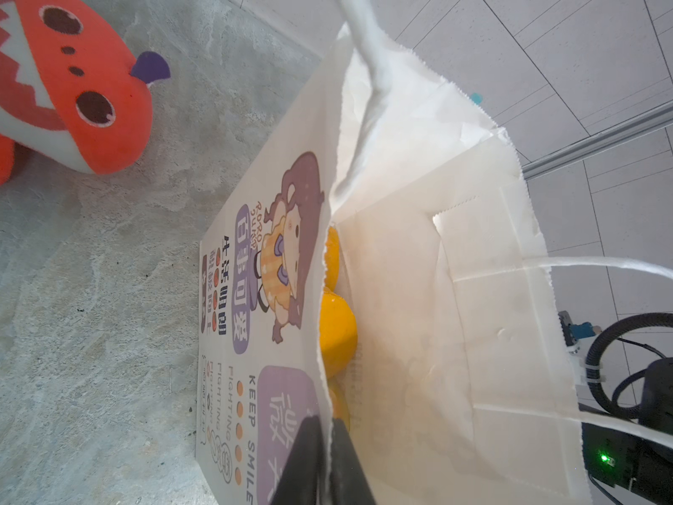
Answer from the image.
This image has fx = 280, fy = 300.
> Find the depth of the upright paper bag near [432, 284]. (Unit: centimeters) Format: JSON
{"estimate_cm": 22.6}
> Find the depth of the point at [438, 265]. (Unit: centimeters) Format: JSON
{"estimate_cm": 22.1}
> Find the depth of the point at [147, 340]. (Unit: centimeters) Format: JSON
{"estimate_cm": 26.3}
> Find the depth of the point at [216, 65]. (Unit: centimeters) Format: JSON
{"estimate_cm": 36.8}
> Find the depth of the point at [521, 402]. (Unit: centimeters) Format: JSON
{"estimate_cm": 17.0}
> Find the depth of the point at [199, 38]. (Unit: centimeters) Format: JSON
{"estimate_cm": 36.1}
